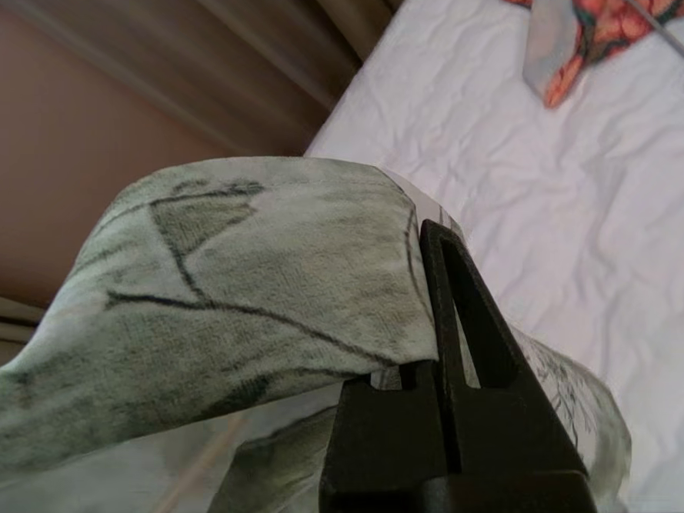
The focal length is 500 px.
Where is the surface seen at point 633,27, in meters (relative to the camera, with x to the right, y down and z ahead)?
(0.406, -0.320, 0.652)

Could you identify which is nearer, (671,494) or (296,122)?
(671,494)

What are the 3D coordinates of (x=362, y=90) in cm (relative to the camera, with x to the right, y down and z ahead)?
(4.3, -33.7, 99.7)

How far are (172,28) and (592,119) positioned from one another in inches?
52.84

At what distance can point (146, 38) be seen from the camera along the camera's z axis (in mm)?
1532

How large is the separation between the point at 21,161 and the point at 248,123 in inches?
27.96

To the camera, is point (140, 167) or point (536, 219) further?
point (140, 167)

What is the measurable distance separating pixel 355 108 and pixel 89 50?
0.888m

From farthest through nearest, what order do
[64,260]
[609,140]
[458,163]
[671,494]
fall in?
[64,260] → [458,163] → [609,140] → [671,494]

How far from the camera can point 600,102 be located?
66.6 centimetres

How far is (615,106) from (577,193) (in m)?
0.135

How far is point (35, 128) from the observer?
1428 millimetres

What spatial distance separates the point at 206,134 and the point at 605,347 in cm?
146.3

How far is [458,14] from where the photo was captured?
2.926 feet

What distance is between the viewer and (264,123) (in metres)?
1.848

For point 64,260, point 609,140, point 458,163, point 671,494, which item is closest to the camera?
point 671,494

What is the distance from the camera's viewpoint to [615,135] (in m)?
0.635

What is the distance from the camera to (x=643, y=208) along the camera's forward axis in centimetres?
58.1

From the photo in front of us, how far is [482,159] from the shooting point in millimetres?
753

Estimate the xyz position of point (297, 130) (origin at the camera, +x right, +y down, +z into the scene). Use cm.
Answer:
(-17.1, -49.2, 193.3)

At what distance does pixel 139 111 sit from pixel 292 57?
55.1 centimetres

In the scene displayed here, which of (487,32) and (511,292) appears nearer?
(511,292)

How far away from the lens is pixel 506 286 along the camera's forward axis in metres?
0.660
